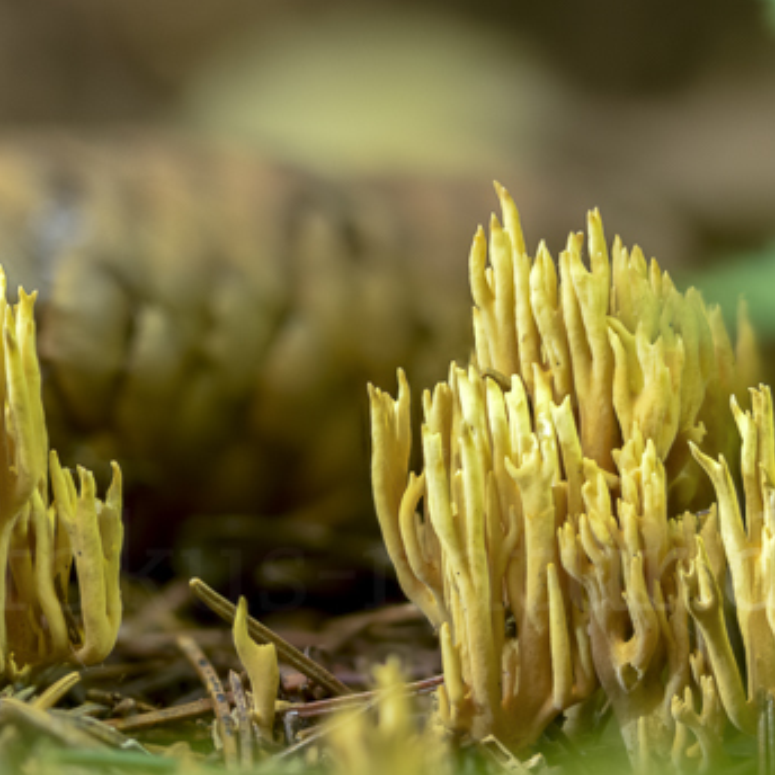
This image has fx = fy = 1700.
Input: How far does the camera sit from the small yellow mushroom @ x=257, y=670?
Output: approximately 5.3 inches
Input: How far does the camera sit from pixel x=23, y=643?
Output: approximately 5.7 inches
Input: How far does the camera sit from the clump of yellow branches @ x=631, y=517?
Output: approximately 5.0 inches
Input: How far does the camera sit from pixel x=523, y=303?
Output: approximately 5.4 inches
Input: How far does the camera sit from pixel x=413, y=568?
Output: approximately 5.4 inches
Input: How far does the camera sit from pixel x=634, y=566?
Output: approximately 5.0 inches
